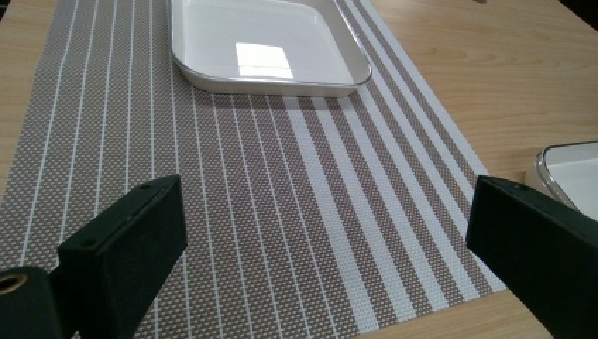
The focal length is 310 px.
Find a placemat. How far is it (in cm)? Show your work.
Location: (329, 181)
Opposite edges: (13, 168), (483, 168)
Size in pixels = 483 - 13 = 470 px
True size ≈ 29.7 cm
Depth = focal length × true size / size in pixels = 310 × 29.7 / 470 = 19.6 cm
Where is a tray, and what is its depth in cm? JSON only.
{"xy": [254, 45], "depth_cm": 25.2}
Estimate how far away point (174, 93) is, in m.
0.200
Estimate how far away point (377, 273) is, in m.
0.165
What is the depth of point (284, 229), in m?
0.166
